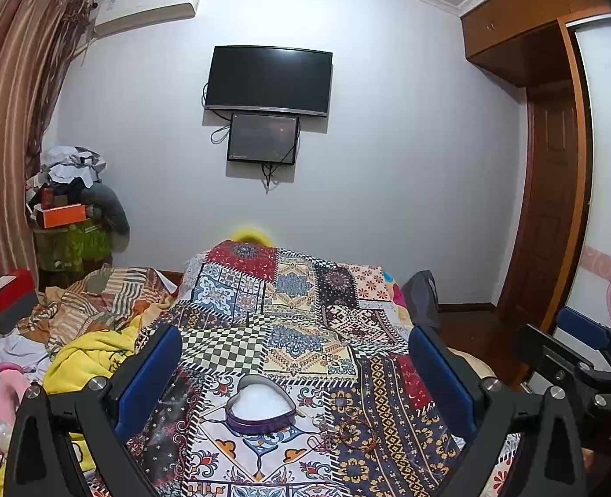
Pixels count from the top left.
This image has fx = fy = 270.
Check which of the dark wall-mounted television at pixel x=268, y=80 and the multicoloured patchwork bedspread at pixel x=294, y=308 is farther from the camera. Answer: The dark wall-mounted television
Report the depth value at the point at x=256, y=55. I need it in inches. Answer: 51.2 in
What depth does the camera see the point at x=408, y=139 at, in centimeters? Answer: 158.9 cm
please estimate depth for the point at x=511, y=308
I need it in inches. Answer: 67.1 in
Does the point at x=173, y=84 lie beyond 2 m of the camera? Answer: No
